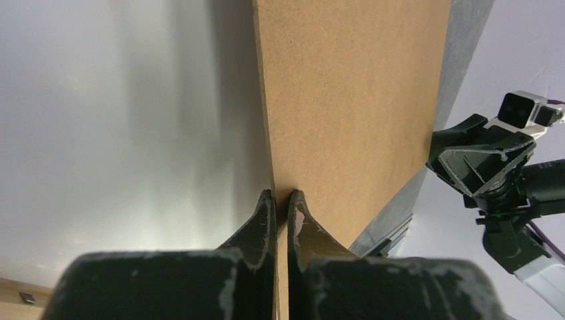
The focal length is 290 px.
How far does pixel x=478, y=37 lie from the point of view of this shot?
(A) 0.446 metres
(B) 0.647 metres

B

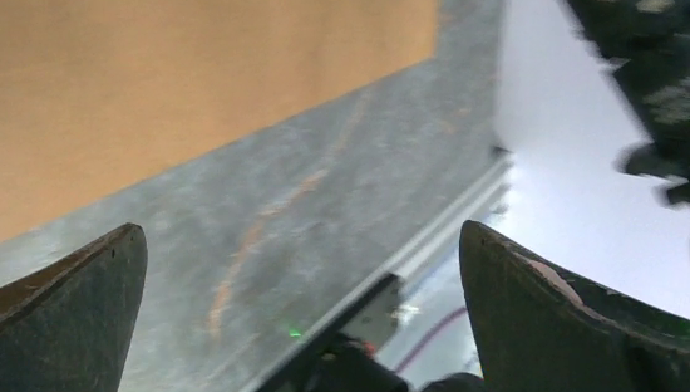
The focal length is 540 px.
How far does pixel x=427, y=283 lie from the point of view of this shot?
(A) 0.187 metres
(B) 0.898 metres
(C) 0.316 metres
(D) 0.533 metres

D

